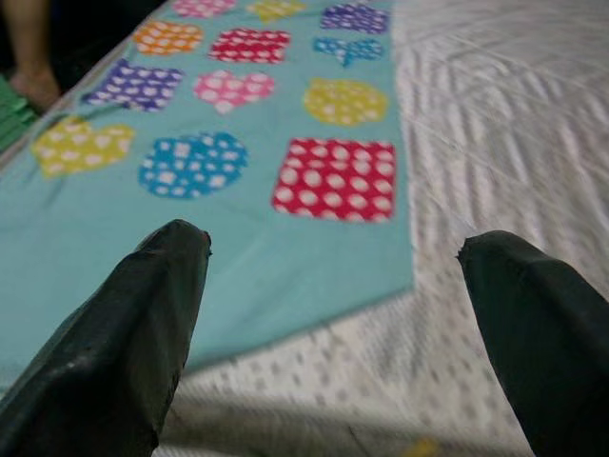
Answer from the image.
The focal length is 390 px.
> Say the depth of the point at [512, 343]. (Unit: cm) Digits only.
8.0
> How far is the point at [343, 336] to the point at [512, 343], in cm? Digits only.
25.0
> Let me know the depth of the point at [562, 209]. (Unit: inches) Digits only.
16.6
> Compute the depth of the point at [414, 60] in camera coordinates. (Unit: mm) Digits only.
662
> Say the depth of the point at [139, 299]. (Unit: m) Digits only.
0.063
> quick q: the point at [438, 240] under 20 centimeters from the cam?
no
